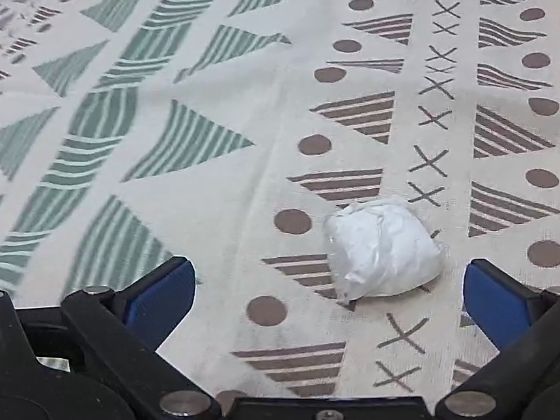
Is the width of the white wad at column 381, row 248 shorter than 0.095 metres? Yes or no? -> Yes
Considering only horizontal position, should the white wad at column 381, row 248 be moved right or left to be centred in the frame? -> left
